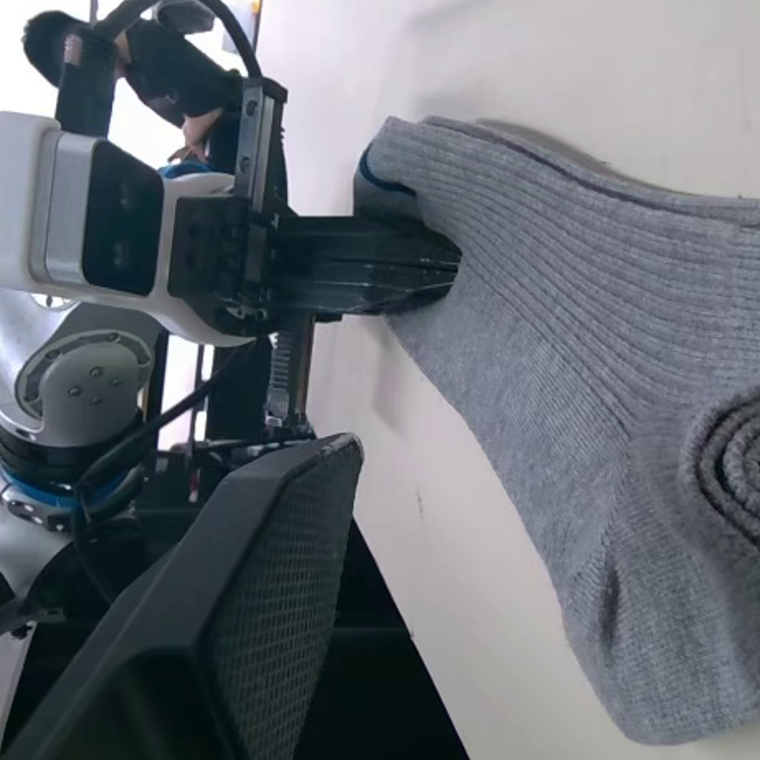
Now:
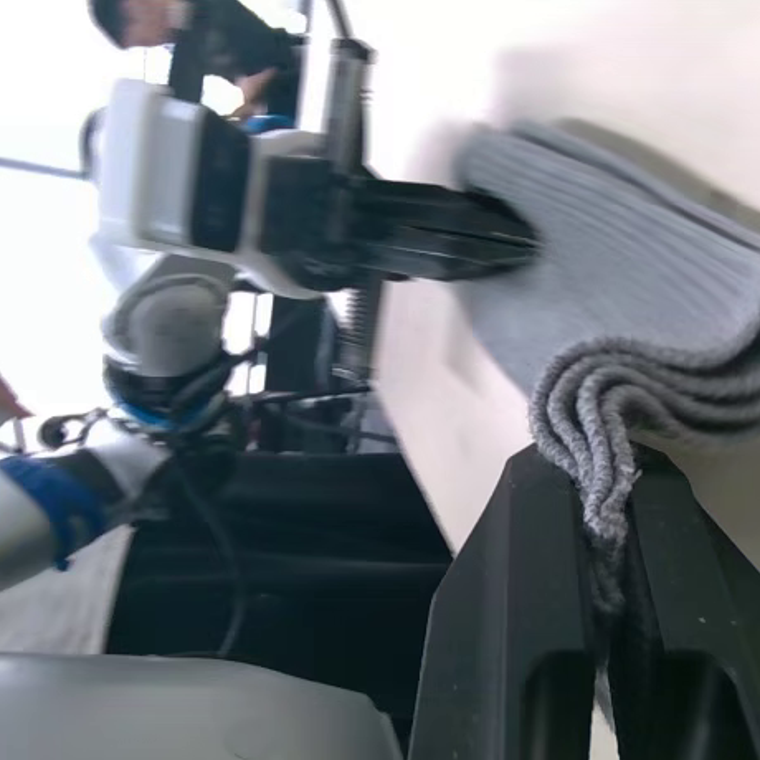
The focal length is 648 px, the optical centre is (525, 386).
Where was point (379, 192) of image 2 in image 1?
[296, 228]
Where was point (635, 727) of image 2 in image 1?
on the gripper
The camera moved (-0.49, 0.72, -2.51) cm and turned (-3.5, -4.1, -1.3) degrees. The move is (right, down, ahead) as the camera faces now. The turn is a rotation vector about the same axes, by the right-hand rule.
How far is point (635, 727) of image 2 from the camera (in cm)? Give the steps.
In image 1: it moves with the camera, so can't triangulate
Depth ≈ 6.5 cm
